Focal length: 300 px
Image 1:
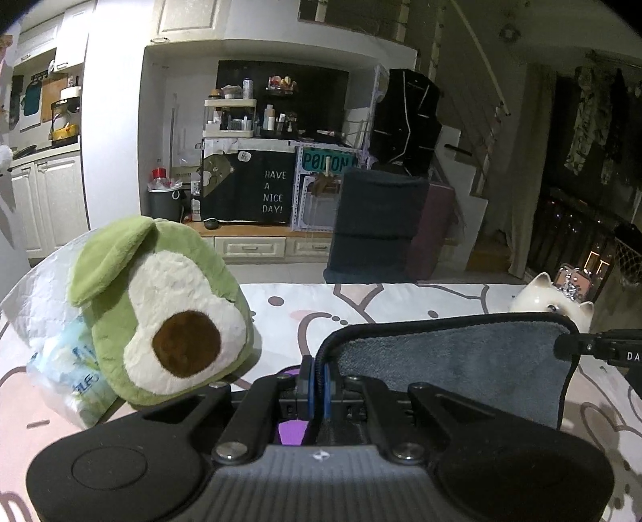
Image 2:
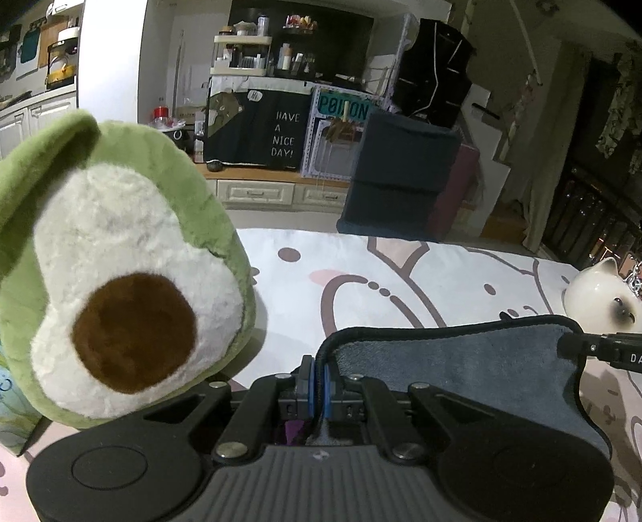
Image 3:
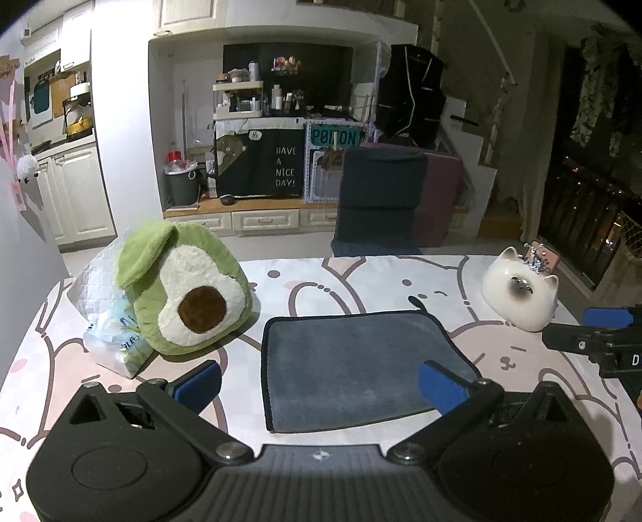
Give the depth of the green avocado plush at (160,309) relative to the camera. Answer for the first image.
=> About 0.25 m.
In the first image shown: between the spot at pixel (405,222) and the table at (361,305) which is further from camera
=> The spot at pixel (405,222).
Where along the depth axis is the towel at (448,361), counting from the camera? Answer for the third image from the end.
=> About 0.20 m.
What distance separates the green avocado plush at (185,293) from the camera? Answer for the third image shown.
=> About 0.37 m.
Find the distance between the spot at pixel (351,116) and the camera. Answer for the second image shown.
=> About 1.54 m.
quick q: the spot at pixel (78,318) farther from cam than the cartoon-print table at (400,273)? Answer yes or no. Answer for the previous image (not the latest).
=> No.
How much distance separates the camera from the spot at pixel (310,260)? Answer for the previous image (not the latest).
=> About 0.32 m.
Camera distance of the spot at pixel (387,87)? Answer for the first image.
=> About 1.51 m.
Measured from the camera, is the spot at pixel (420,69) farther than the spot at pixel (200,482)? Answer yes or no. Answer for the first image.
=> Yes.
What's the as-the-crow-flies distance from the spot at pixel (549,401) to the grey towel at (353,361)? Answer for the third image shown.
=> About 0.35 m.
